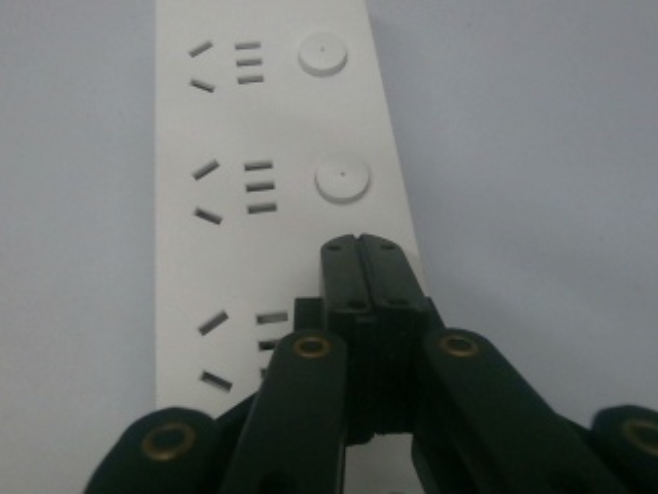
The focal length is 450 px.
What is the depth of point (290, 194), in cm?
11.8
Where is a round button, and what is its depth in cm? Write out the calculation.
Pixel: (321, 48)
Opposite edges: (299, 55), (346, 55)
Apparent size = 346 - 299 = 47 px
True size ~ 1.4 cm
Depth = focal length * true size / apparent size = 450 * 1.4 / 47 = 13.4 cm
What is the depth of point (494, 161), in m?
0.157
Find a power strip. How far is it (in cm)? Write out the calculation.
Pixel: (280, 173)
Opposite edges: (157, 207), (408, 207)
Apparent size = 408 - 157 = 251 px
True size ~ 6.5 cm
Depth = focal length * true size / apparent size = 450 * 6.5 / 251 = 11.7 cm
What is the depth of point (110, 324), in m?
0.137
